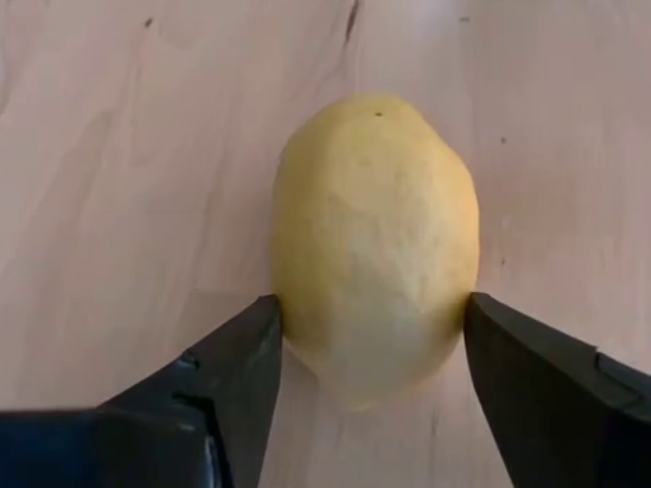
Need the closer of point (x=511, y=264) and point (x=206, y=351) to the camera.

Point (x=206, y=351) sits closer.

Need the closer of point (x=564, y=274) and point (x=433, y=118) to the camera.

Point (x=564, y=274) sits closer.

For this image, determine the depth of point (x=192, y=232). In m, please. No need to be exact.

0.15 metres.

